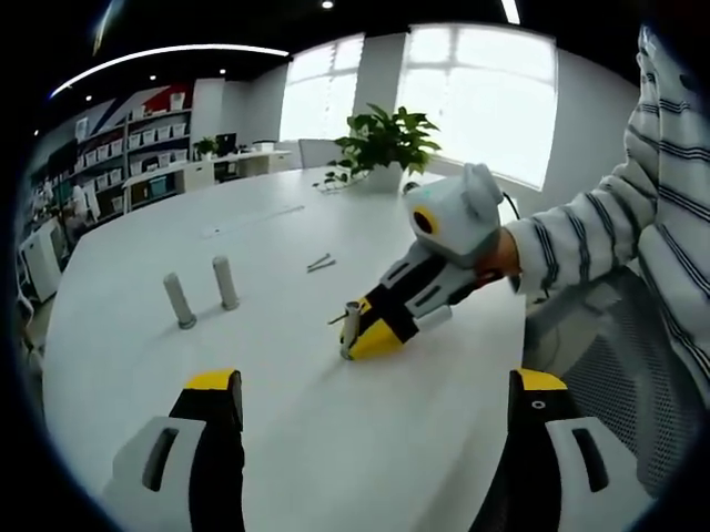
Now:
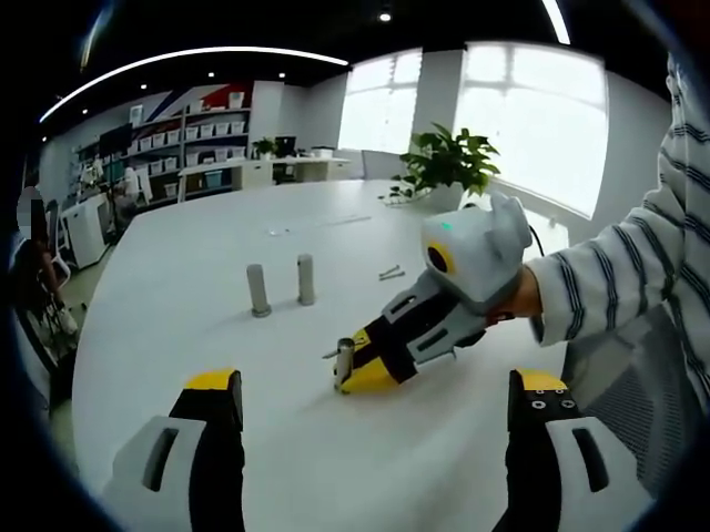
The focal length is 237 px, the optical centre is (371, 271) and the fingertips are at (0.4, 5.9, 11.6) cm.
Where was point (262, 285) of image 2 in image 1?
[181, 296]
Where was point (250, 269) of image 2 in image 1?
[168, 280]
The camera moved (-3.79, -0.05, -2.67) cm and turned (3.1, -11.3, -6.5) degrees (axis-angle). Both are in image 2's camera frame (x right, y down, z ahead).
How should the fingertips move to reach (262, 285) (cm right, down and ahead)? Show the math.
Match in image 1: (181, 296)
Lens distortion: too large to triangulate
Depth ≈ 25.5 cm
Right of the camera ≈ -12.7 cm
Down from the camera ≈ 1.7 cm
From the fingertips = (right, down, depth) - fingertips = (-12.7, 1.7, 25.5) - (0.4, 5.9, 11.6) = (-13.1, -4.2, 13.9) cm
If I closed now, would that point be between the fingertips? no
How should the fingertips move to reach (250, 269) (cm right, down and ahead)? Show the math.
Match in image 1: (168, 280)
Lens distortion: too large to triangulate
Depth ≈ 24.2 cm
Right of the camera ≈ -13.7 cm
Down from the camera ≈ -0.2 cm
From the fingertips = (right, down, depth) - fingertips = (-13.7, -0.2, 24.2) - (0.4, 5.9, 11.6) = (-14.1, -6.1, 12.6) cm
If I closed now, would that point be between the fingertips? no
